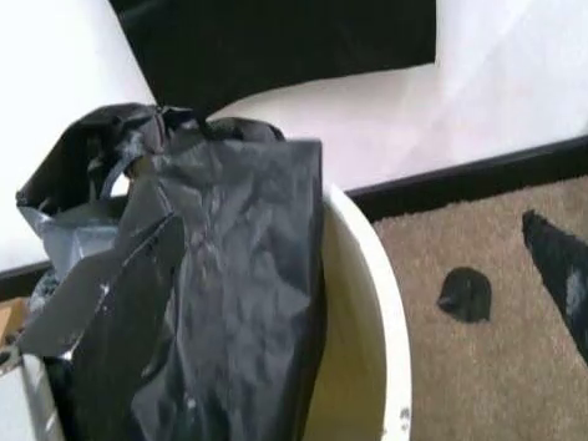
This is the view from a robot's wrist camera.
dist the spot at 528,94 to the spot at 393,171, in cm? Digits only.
17.6

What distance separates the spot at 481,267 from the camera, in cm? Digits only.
50.7

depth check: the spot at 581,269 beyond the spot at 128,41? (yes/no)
no

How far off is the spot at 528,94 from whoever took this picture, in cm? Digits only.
46.9

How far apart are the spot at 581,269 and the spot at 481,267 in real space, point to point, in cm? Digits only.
44.7

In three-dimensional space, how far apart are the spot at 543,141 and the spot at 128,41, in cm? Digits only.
50.5

